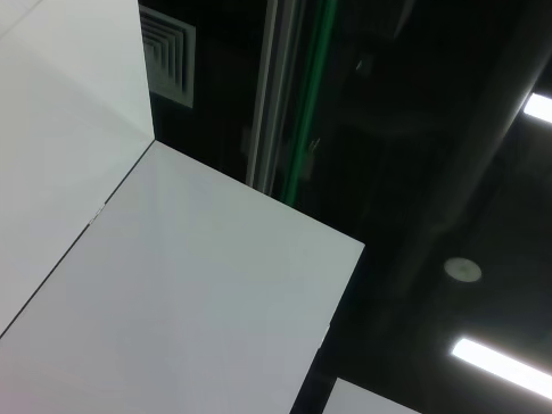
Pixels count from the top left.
1. I'd like the distance from the camera to pixel <467, 390>. Give it in m. Number only.
4.37
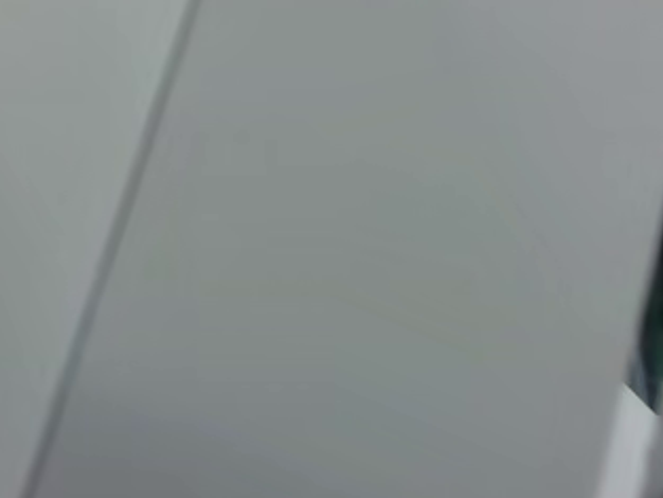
2. I'd like the distance from the camera to pixel <236, 202>. Give it in m. Number only.
0.99
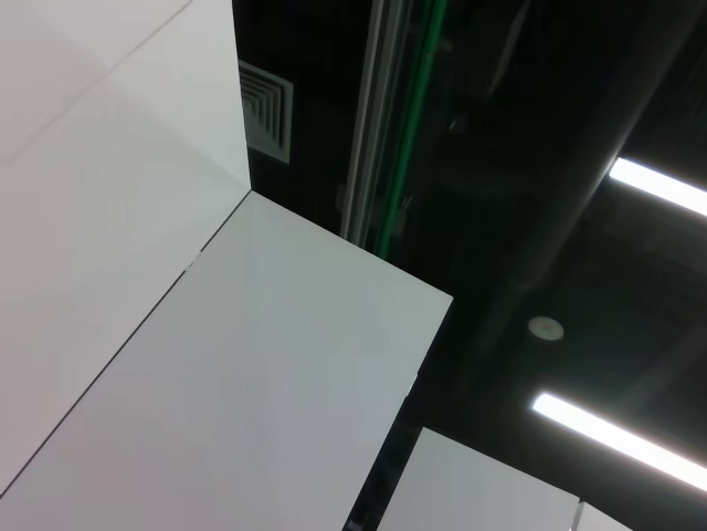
3. I'd like the distance from the camera to pixel <507, 503>. Give it in m. Number only.
1.57
